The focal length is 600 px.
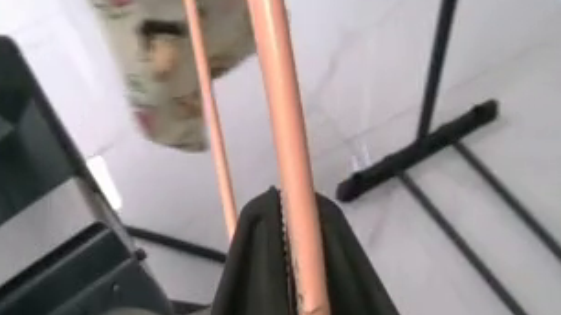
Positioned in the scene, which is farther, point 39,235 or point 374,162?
point 374,162

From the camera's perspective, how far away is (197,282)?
1195mm

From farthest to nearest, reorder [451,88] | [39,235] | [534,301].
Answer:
[451,88] > [534,301] > [39,235]

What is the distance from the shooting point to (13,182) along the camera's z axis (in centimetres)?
48.5

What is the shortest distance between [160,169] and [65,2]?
63.6cm

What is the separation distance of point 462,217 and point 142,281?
927mm

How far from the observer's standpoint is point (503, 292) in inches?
45.20

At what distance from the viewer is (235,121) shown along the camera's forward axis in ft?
4.644

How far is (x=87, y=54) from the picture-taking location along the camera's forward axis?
1543 millimetres

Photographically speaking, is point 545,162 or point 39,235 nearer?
point 39,235

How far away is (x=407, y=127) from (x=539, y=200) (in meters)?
0.315

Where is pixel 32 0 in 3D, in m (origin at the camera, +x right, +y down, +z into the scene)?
(-0.700, -0.439, 1.661)

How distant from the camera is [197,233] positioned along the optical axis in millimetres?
1254

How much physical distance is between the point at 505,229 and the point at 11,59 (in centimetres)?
100.1

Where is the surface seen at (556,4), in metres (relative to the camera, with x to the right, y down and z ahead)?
(0.658, -0.361, 1.504)

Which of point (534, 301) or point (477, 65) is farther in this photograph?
point (477, 65)

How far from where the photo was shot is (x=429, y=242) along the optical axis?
3.996 ft

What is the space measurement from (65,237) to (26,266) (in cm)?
3.8

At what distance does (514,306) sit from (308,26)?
83.1 cm

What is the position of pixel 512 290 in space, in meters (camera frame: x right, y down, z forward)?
(0.448, 0.259, 1.152)

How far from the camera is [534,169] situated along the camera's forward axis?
4.219 ft

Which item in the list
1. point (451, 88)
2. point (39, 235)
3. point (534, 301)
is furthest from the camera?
point (451, 88)

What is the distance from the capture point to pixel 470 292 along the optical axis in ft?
3.792
